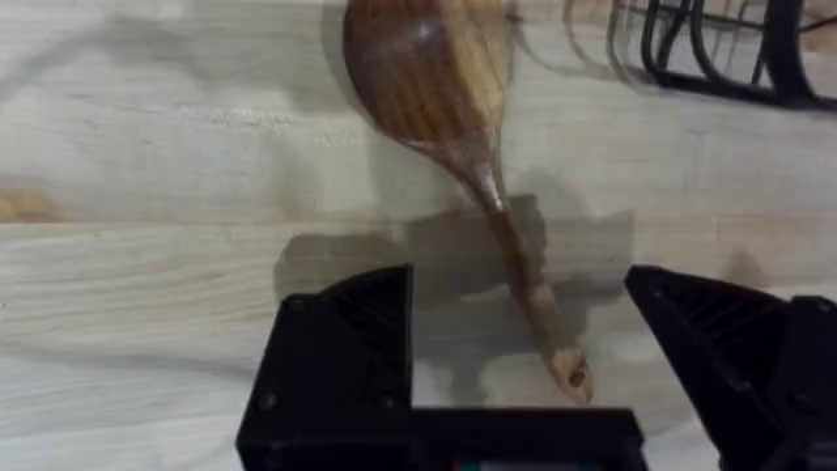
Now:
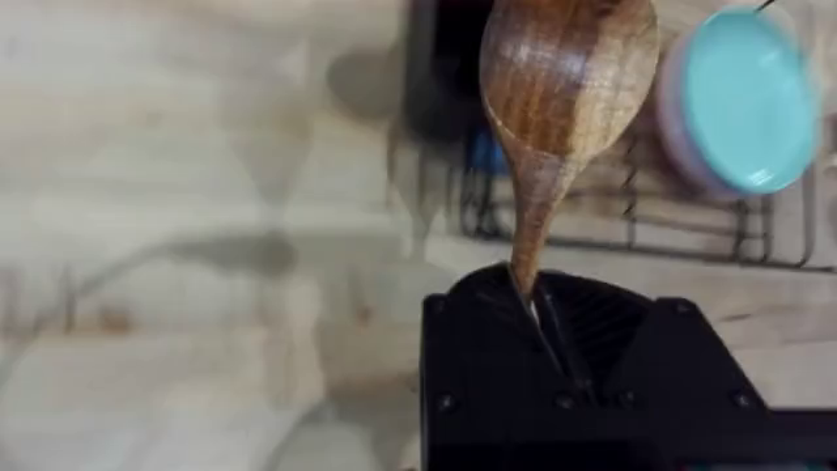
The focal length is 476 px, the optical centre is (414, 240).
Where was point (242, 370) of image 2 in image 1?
[256, 286]
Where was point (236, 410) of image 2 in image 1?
[248, 342]
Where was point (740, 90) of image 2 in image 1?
out of view
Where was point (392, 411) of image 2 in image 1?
[481, 346]
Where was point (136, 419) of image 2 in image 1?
[91, 354]
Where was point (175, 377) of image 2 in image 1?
[147, 294]
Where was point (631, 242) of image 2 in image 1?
out of view
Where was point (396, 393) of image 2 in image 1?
[489, 322]
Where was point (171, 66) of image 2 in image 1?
out of view
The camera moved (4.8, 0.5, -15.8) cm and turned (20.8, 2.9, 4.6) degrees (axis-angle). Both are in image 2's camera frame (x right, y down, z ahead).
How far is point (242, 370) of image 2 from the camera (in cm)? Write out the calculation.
Same point in image 1: (256, 286)
Lens distortion: small
With the camera's turn undone = (256, 286) rotated by (-20.8, -2.9, -4.6) degrees = (221, 495)
Disparity in y = 495 - 370 = 125 px
Pixels from centre = 495 - 240 = 255 px
Depth = (focal length * move down - pixels from centre * move ahead) / disparity = (476 * 0.5 - 255 * (-15.8)) / 125 = (238 - (-4029)) / 125 = 4267 / 125 = 34.1 cm
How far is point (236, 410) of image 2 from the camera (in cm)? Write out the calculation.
Same point in image 1: (248, 342)
Lens distortion: small
With the camera's turn undone = (248, 342) rotated by (-20.8, -2.9, -4.6) degrees = (207, 571)
Disparity in y = 571 - 410 = 161 px
Pixels from centre = 571 - 240 = 331 px
Depth = (focal length * move down - pixels from centre * move ahead) / disparity = (476 * 0.5 - 331 * (-15.8)) / 161 = (238 - (-5229.8)) / 161 = 5467.8 / 161 = 34.0 cm
